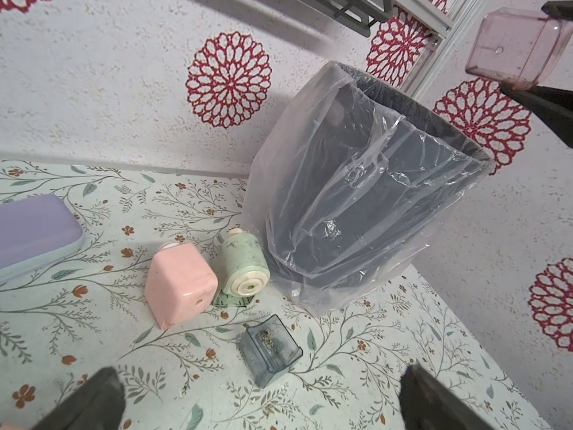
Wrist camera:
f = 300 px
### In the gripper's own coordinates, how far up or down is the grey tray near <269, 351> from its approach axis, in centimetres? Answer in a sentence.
The gripper's vertical error to the grey tray near <269, 351>, expressed in its own frame, is 21.6 centimetres down.

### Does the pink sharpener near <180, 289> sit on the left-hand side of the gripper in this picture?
yes

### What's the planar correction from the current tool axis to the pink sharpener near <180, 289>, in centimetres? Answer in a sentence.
To line the gripper up with the pink sharpener near <180, 289> in its own frame, it should move 9.0 centimetres to the left and 11.2 centimetres down.

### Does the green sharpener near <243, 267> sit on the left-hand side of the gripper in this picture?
yes

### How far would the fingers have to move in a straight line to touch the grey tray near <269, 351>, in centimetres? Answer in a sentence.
The straight-line distance between the gripper tips and the grey tray near <269, 351> is 28.7 centimetres.

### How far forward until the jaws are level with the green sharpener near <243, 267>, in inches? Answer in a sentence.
The forward distance from the fingertips along the gripper's pointing direction to the green sharpener near <243, 267> is 8.7 inches.

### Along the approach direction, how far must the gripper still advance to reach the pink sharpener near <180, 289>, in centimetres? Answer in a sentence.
To be level with the pink sharpener near <180, 289>, the gripper must still advance 17.4 centimetres.

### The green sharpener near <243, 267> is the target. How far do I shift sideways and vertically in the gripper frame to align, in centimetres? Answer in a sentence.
In the end effector's frame, pointing the fingers straight at the green sharpener near <243, 267> calls for a shift of 3.0 centimetres to the left and 12.3 centimetres down.

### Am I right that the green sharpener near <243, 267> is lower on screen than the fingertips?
No.

